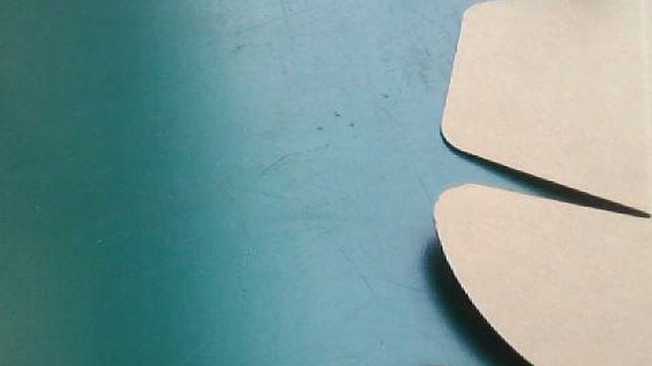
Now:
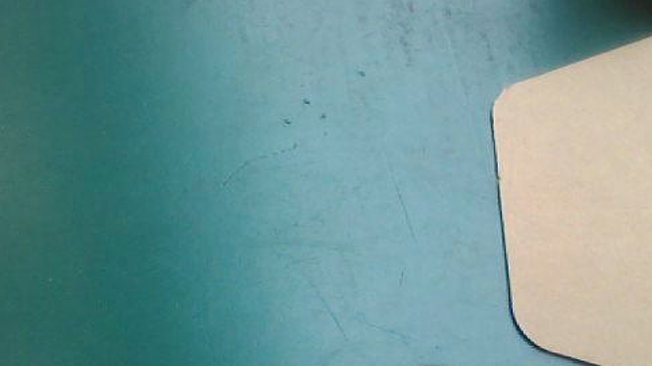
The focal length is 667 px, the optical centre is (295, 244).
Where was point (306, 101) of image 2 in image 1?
[337, 114]
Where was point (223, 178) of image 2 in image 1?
[262, 169]
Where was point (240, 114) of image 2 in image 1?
[278, 122]
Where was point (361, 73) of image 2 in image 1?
[385, 96]
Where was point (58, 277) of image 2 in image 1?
[107, 241]
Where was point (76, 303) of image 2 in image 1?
[120, 261]
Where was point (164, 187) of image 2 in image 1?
[208, 174]
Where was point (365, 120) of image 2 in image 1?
[390, 128]
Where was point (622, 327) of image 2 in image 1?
[644, 288]
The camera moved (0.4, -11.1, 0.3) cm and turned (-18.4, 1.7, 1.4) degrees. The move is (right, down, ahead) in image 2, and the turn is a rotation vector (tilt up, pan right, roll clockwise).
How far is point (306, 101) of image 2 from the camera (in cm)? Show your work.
Same point in image 1: (337, 114)
Lens distortion: small
With the camera's turn undone = (337, 114) rotated by (18.4, -1.7, -1.4) degrees = (315, -133)
Shift in y = -133 − 101 = -234 px
Pixels from centre = -133 − 244 = -377 px
Depth = (focal length × move down − pixels from centre × move ahead) / shift = (667 × (-11.1) − (-377) × 0.3) / (-234) = (-7403.7 − (-113.1)) / (-234) = -7290.6 / (-234) = 31.2 cm
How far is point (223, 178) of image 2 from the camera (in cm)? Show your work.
Same point in image 1: (262, 169)
Lens distortion: small
With the camera's turn undone = (262, 169) rotated by (18.4, -1.7, -1.4) degrees = (233, -64)
Shift in y = -64 − 178 = -242 px
Pixels from centre = -64 − 244 = -308 px
Depth = (focal length × move down − pixels from centre × move ahead) / shift = (667 × (-11.1) − (-308) × 0.3) / (-242) = (-7403.7 − (-92.4)) / (-242) = -7311.3 / (-242) = 30.2 cm
